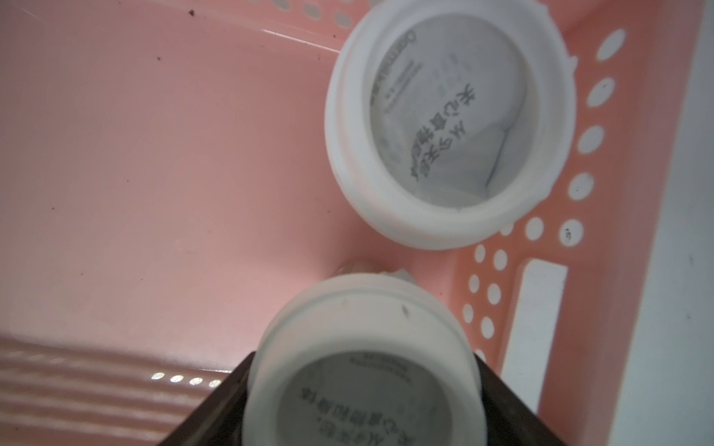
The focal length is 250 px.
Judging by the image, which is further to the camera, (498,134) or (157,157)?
(157,157)

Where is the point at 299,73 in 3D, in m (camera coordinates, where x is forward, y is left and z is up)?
(0.139, 0.032, 0.077)

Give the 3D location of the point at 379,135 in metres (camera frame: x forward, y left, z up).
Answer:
(0.070, -0.006, 0.022)

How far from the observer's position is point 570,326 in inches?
3.31

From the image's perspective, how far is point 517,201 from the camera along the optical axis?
7.1 centimetres

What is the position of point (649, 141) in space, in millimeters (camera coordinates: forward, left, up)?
(74, -85, 22)

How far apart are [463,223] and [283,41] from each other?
0.134 metres

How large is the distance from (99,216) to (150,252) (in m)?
0.030

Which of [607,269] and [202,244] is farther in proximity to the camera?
[202,244]

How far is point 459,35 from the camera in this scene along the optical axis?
69 millimetres

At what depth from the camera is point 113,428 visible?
0.137 metres

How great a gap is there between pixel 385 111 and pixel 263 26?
11.2cm

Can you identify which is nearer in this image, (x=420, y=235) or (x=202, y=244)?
(x=420, y=235)

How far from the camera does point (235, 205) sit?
0.455 ft

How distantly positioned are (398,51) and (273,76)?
95 millimetres

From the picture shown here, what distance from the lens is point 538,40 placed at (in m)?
0.068

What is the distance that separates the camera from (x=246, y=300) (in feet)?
0.464

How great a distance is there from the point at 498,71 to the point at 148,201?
16.6 centimetres

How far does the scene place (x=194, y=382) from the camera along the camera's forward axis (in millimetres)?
140

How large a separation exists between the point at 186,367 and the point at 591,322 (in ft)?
0.603

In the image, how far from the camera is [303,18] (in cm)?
12.6
